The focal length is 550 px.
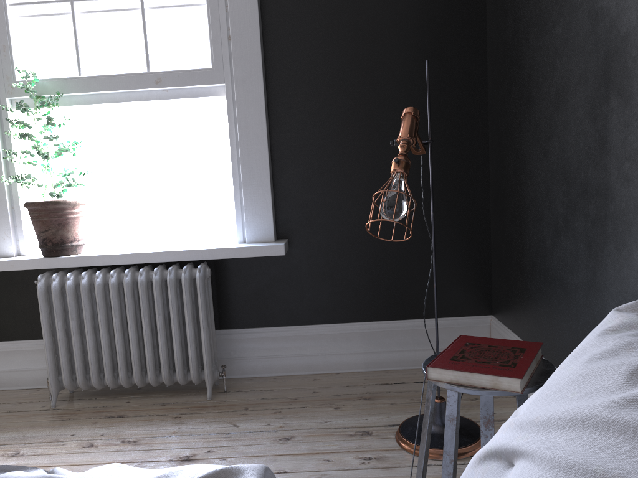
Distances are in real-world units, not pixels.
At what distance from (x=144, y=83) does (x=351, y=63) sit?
1.28 m

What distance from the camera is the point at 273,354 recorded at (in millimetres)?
3692

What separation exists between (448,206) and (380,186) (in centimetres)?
46

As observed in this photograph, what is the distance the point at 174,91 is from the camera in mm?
3447

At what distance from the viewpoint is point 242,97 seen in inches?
132

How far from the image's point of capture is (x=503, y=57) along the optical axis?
3135mm

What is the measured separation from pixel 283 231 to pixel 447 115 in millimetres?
1278

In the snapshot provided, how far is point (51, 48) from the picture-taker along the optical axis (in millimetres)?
3400

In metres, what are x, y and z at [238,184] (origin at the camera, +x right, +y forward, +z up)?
(-0.50, 3.46, 0.41)

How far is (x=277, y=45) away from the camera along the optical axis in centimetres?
345

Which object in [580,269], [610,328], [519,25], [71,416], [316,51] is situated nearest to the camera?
[610,328]

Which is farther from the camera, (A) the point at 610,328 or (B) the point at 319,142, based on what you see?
(B) the point at 319,142

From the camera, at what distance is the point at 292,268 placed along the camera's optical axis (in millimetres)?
3637

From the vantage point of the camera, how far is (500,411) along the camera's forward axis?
116 inches

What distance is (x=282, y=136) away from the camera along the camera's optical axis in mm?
3528

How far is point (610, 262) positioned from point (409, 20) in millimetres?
2076

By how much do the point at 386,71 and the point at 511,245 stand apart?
1322 mm

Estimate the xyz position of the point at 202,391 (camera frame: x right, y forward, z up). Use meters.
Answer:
(-0.74, 3.50, -0.90)

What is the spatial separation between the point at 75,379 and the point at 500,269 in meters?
2.73

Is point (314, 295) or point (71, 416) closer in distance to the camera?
point (71, 416)

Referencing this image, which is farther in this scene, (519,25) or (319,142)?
(319,142)

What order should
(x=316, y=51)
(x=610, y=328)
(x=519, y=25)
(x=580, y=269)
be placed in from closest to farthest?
(x=610, y=328)
(x=580, y=269)
(x=519, y=25)
(x=316, y=51)

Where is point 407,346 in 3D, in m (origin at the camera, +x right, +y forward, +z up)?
(0.59, 3.67, -0.64)
